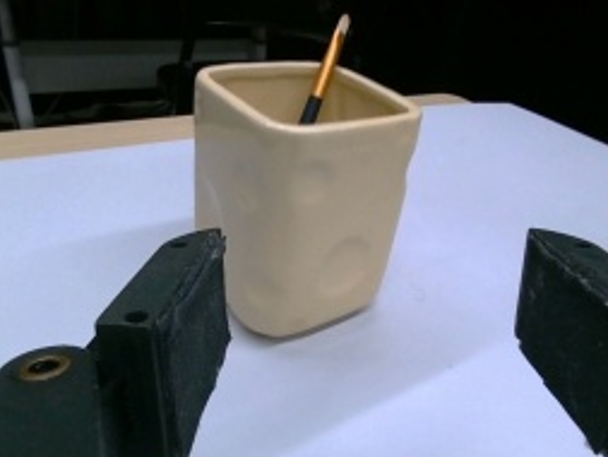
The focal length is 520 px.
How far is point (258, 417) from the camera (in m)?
0.223
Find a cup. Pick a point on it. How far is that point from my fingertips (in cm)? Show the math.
Where the fingertips would meet: pixel (383, 302), depth ≈ 11.4 cm
Cup: pixel (299, 184), depth ≈ 20.2 cm
Ahead = object depth − fingertip depth = 20.2 − 11.4 = 8.8 cm
Right of the fingertips ≈ -2.5 cm
Down from the fingertips ≈ -4.0 cm
Straight-line distance = √(ahead² + right² + down²) = √(8.8² + (-2.5)² + (-4.0)²) = 10.0 cm
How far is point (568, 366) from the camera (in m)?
0.090
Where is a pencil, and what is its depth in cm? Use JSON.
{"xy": [311, 107], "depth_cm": 25.9}
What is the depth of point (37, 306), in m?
0.257
